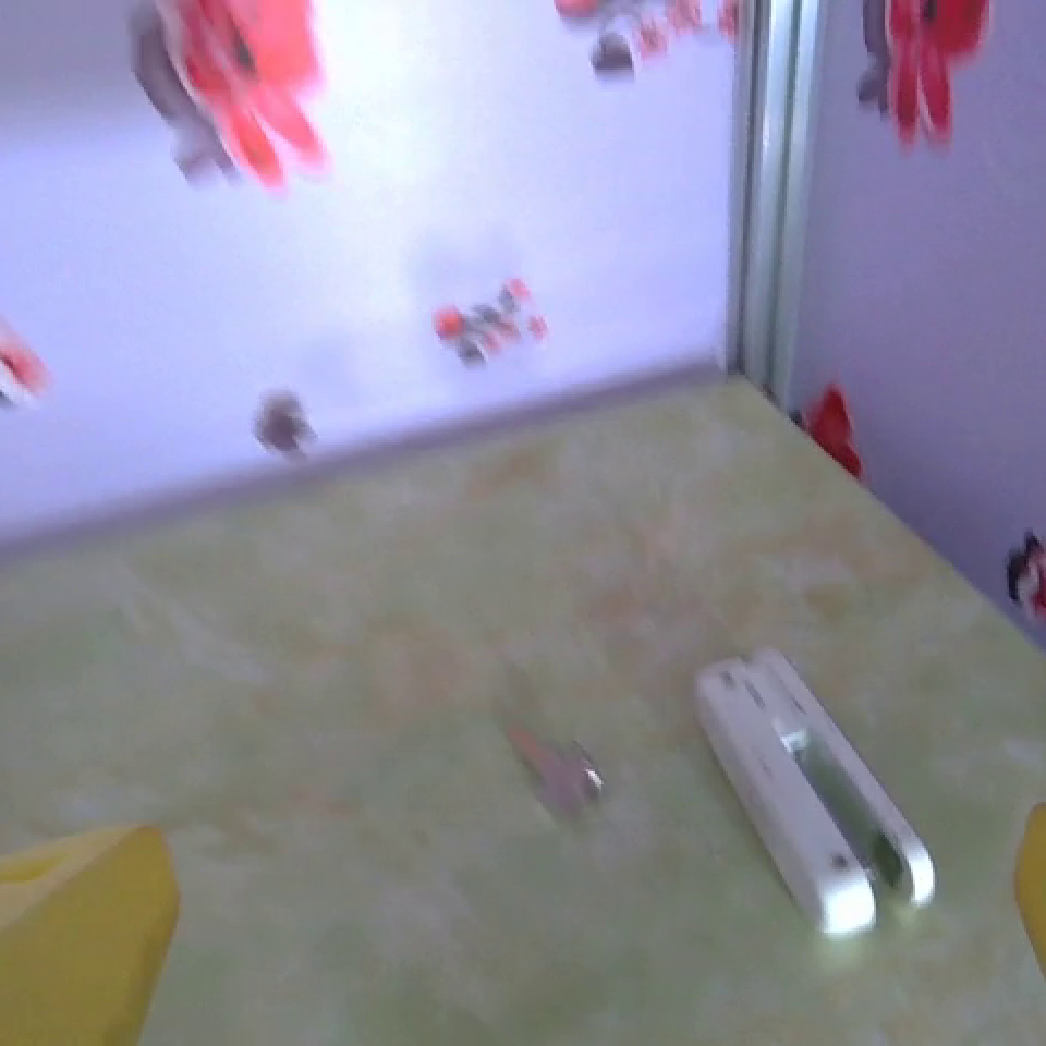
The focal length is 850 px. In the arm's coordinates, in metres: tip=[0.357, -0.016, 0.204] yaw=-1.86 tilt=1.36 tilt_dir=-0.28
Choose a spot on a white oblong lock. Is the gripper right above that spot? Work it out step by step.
White oblong lock: at (811, 796)
Where the gripper would land: below the picture
Gap right in the picture ≈ 0.063 m
Gap up in the picture ≈ 0.118 m
Picture right, in the arm's axes = (cos(yaw), sin(yaw)) = (cos(-1.86), sin(-1.86)) = (-0.285, -0.958)
Picture up, in the arm's axes = (-sin(yaw), cos(yaw)) = (0.958, -0.285)
Move = gap right × picture right + gap up × picture up = 0.063 × (-0.285, -0.958) + 0.118 × (0.958, -0.285) = (0.095, -0.094) m
Goal = tip + move = (0.357, -0.016) + (0.095, -0.094) = (0.452, -0.110) m
Length of the move = √(0.095² + (-0.094)²) = 0.134 m
Lined up (within 0.02 m)? 0.134 ≥ 0.02, so no
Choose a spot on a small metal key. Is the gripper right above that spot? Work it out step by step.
Small metal key: at (561, 774)
Where the gripper would land: below the picture
Gap right in the picture ≈ -0.024 m
Gap up in the picture ≈ 0.154 m
Picture right, in the arm's axes = (cos(yaw), sin(yaw)) = (cos(-1.86), sin(-1.86)) = (-0.285, -0.958)
Picture up, in the arm's axes = (-sin(yaw), cos(yaw)) = (0.958, -0.285)
Move = gap right × picture right + gap up × picture up = -0.024 × (-0.285, -0.958) + 0.154 × (0.958, -0.285) = (0.154, -0.021) m
Goal = tip + move = (0.357, -0.016) + (0.154, -0.021) = (0.511, -0.037) m
Length of the move = √(0.154² + (-0.021)²) = 0.155 m
Lined up (within 0.02 m)? 0.155 ≥ 0.02, so no
